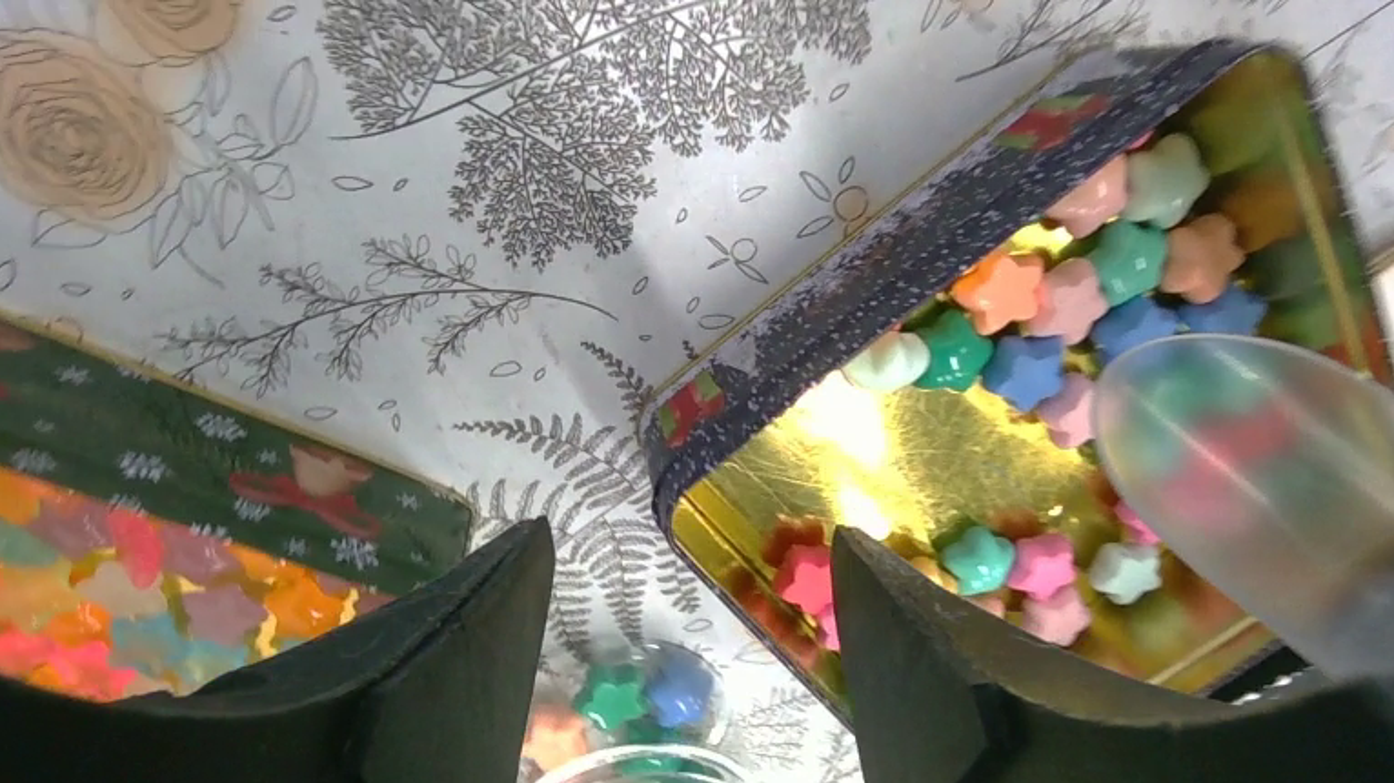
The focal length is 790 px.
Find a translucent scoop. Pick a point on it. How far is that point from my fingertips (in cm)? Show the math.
Where the fingertips would meet: pixel (687, 544), depth ~ 14.9 cm
Translucent scoop: pixel (1292, 477), depth ~ 16.3 cm
Forward = object depth - fingertip depth = 16.3 - 14.9 = 1.4 cm
Right of the fingertips ~ 12.7 cm
Down from the fingertips ~ -1.2 cm
Total distance = sqrt(forward**2 + right**2 + down**2) = sqrt(1.4**2 + 12.7**2 + (-1.2)**2) = 12.8 cm
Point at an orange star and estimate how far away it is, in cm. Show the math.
Location: (1207, 255)
Edge pixels: (1196, 303), (1212, 214)
Span in the image = sqrt((1212 - 1196)**2 + (303 - 214)**2) = 90 px
True span ~ 2.4 cm
Depth = focal length * true span / span in the image = 790 * 2.4 / 90 = 21.1 cm
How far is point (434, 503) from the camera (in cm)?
21.8
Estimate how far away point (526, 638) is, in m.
0.126
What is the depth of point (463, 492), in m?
0.229
